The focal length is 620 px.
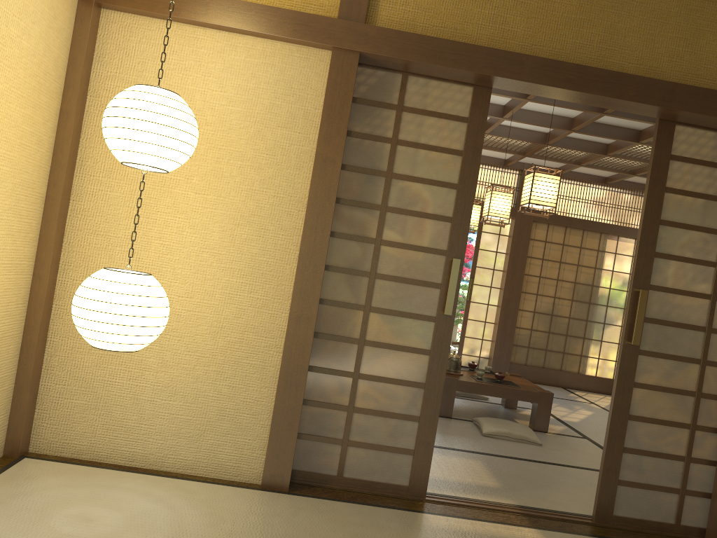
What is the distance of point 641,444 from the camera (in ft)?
11.2

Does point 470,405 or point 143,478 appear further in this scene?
point 470,405

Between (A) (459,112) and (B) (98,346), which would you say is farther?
(A) (459,112)

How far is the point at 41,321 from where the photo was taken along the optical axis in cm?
298

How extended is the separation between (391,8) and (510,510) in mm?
2713

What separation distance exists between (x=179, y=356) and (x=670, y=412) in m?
2.65

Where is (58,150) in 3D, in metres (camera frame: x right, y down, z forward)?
(-1.44, -0.57, 2.98)

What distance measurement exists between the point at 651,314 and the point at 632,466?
839 mm

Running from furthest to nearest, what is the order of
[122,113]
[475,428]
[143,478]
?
1. [475,428]
2. [143,478]
3. [122,113]

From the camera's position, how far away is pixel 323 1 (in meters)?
3.15

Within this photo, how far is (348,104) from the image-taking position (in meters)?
3.11

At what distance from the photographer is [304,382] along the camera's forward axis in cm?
311

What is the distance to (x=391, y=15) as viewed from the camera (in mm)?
3175

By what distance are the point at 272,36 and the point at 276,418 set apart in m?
1.90

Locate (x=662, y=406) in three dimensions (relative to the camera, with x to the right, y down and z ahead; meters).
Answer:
(1.67, 0.76, 3.41)

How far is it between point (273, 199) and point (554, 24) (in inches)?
67.5

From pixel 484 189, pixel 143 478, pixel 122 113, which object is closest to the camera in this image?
pixel 122 113

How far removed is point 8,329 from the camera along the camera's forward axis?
282 centimetres

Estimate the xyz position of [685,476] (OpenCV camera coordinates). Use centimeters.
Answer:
(180, 114, 341)

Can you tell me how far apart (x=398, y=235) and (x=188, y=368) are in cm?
128

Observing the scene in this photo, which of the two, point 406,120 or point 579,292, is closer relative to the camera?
point 406,120

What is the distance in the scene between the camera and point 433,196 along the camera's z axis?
3323 millimetres

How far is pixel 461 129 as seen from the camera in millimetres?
3332
